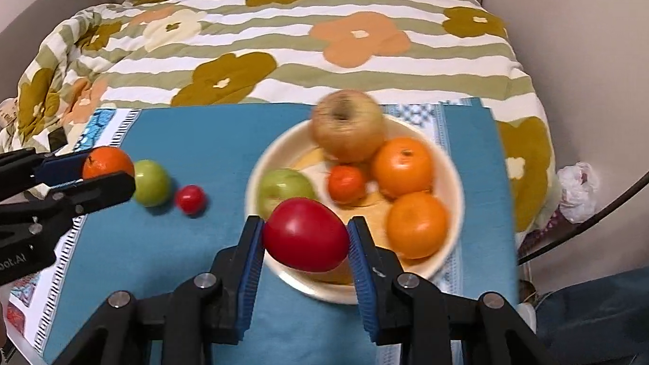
Operator: Could a parallel gripper set to 1.8 cm close around the small red tomato located at (190, 198)?
A. Yes
B. No
Robot: B
